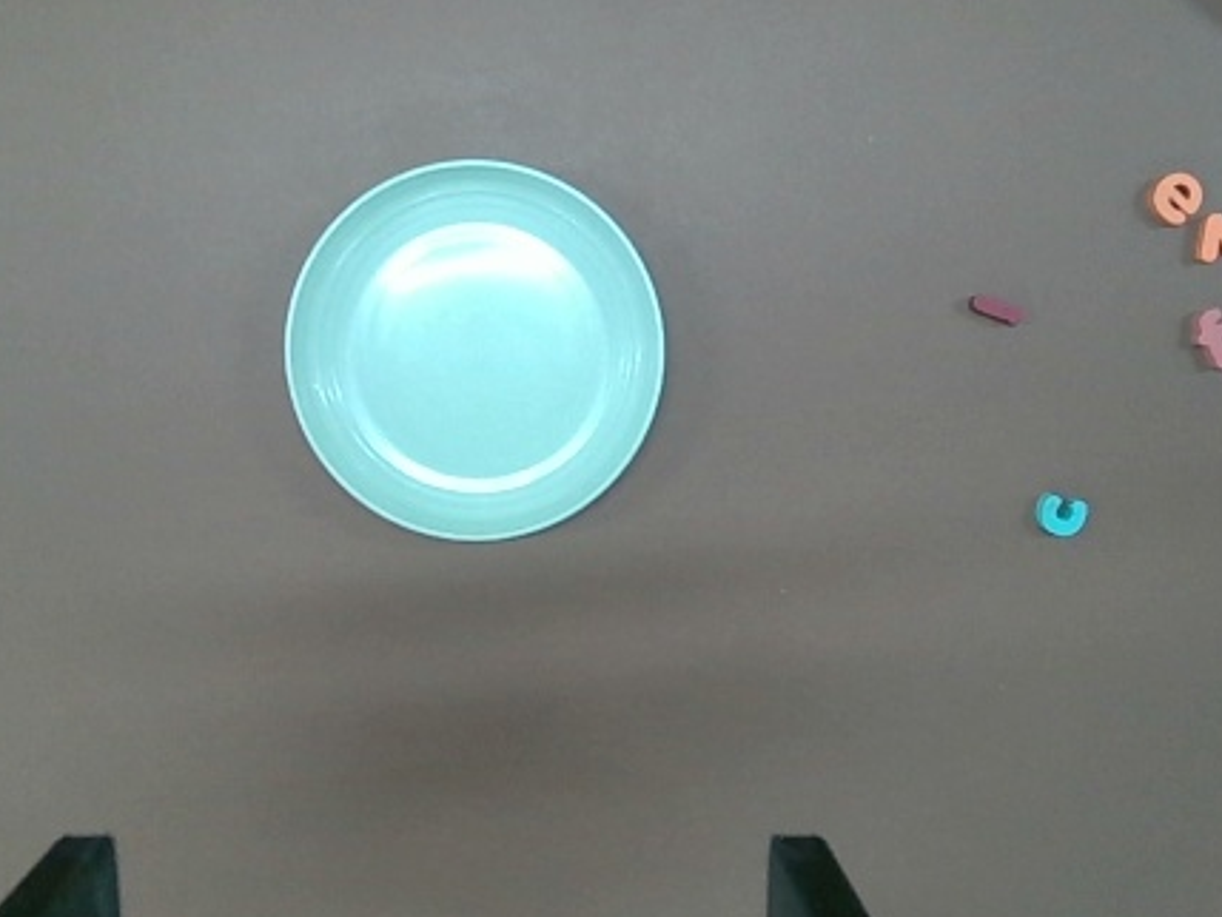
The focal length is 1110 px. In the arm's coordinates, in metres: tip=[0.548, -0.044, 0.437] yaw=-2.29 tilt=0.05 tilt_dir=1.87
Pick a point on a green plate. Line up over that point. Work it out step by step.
Green plate: pixel (471, 328)
Where the gripper would land: (520, 449)
Error right in the image ≈ -0.025 m
Error up in the image ≈ 0.065 m
Image right, in the arm's axes = (cos(yaw), sin(yaw)) = (cos(-2.29), sin(-2.29)) = (-0.659, -0.752)
Image up, in the arm's axes = (-sin(yaw), cos(yaw)) = (0.752, -0.659)
Move = error right × image right + error up × image up = -0.025 × (-0.659, -0.752) + 0.065 × (0.752, -0.659) = (0.065, -0.024) m
Target = tip + move = (0.548, -0.044) + (0.065, -0.024) = (0.613, -0.068) m
Distance to move = √(0.065² + (-0.024)²) = 0.069 m
Lined up before moving (within 0.02 m)? 0.069 ≥ 0.02, so no
